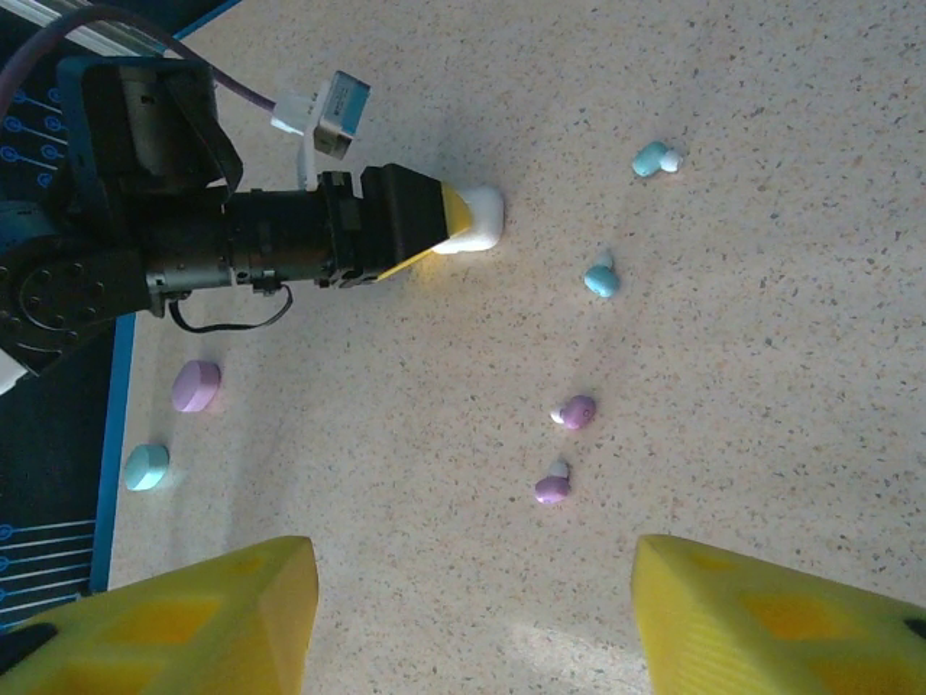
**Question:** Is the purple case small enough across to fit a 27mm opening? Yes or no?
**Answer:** No

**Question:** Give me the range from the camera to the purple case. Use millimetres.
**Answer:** About 572mm

